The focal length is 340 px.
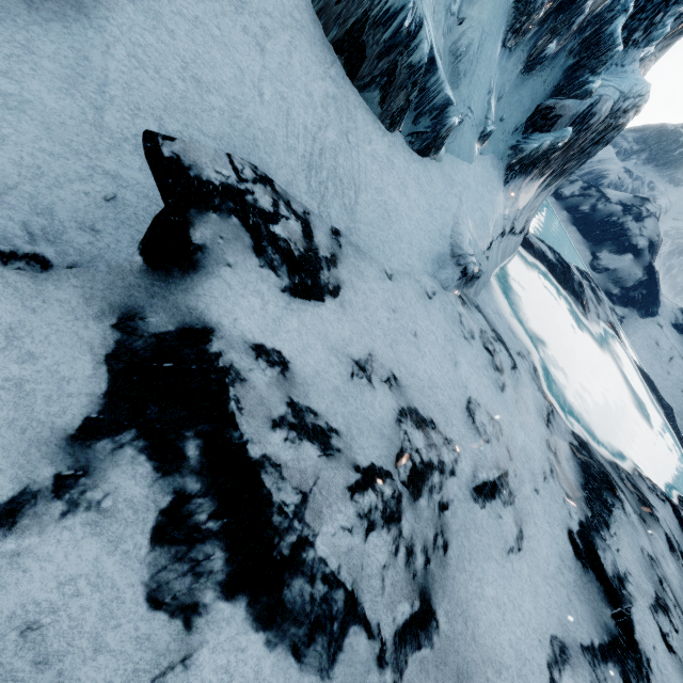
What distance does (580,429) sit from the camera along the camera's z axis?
1127cm

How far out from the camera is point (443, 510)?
4.57m

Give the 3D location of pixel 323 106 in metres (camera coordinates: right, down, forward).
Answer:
(-0.28, -3.80, 5.51)

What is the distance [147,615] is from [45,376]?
184 centimetres

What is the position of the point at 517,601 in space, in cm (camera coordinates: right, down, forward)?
(259, 384, 505)

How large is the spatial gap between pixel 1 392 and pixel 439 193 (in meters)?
8.38

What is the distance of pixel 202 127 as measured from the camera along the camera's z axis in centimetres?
396

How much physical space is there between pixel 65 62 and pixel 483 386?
757 cm

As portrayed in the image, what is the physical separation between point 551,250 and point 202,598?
76.6 feet

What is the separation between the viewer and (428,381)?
580 centimetres

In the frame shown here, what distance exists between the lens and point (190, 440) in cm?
279

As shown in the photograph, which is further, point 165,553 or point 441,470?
point 441,470

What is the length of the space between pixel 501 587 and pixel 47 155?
7364mm

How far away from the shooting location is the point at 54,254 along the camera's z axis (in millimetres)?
2891

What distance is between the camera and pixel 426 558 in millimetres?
3984

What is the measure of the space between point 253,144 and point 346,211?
5.99 ft

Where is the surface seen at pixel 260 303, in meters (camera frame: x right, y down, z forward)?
(-0.92, -0.43, 3.90)

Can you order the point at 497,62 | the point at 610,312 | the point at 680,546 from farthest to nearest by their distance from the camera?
the point at 610,312, the point at 680,546, the point at 497,62

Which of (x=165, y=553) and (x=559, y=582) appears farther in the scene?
(x=559, y=582)

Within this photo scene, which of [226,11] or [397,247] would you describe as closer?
[226,11]

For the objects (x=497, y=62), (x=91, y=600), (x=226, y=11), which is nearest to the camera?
(x=91, y=600)

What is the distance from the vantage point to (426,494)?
4.37 metres

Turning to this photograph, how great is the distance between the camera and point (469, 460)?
18.0 ft
